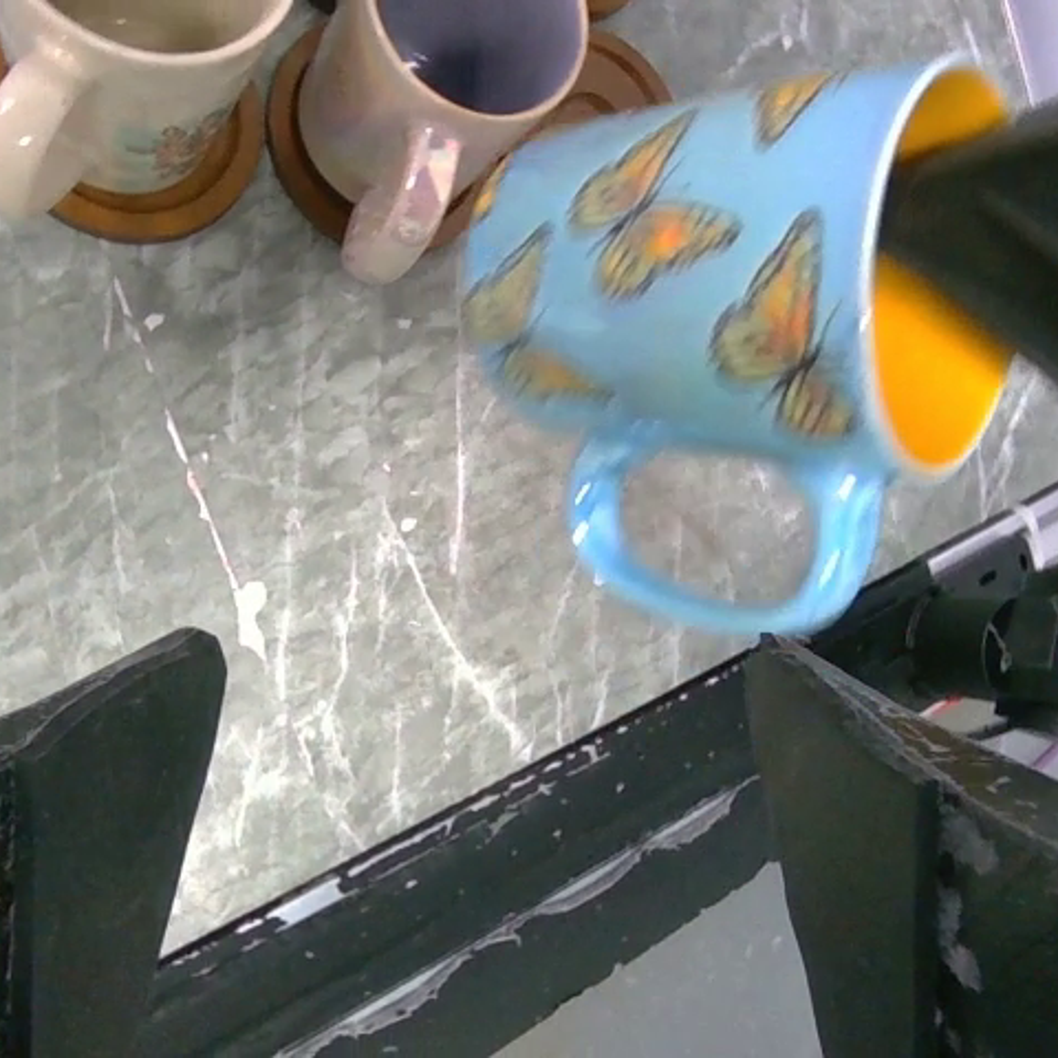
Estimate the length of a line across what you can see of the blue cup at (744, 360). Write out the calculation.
Actual size ≈ 11.8 cm
Endpoints: (500, 390), (981, 332)
Size in the image = √((981 - 500)² + (390 - 332)²) = 484 px
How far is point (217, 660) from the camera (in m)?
0.146
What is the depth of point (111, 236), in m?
0.393
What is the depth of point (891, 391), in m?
0.220
